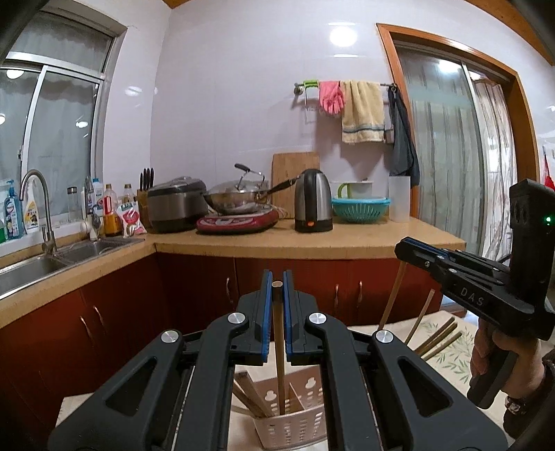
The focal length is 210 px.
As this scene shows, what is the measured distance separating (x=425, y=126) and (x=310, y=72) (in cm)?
87.6

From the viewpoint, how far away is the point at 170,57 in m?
1.174

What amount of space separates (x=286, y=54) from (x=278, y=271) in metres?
1.257

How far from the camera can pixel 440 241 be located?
1.742 feet

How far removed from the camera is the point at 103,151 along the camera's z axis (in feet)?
2.994

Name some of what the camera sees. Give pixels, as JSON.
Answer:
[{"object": "floral tablecloth", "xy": [454, 354]}, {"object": "wooden chopstick", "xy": [279, 364]}, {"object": "pink slotted holder", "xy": [295, 427]}]

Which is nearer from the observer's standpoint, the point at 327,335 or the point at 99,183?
the point at 327,335

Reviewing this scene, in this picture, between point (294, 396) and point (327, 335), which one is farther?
point (294, 396)

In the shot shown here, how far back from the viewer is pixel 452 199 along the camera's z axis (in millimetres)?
1159

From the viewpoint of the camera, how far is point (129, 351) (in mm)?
518

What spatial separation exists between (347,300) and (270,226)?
44.2 cm

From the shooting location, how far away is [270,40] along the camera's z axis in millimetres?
1017

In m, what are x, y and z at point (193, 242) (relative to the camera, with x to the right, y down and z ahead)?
(-0.299, 0.065, 0.719)

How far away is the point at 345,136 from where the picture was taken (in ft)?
3.260

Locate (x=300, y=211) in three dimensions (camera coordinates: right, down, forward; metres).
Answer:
(0.081, -0.047, 0.768)

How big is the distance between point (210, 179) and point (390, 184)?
1.016m

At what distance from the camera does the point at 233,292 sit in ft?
2.311

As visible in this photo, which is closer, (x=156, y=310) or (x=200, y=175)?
(x=156, y=310)
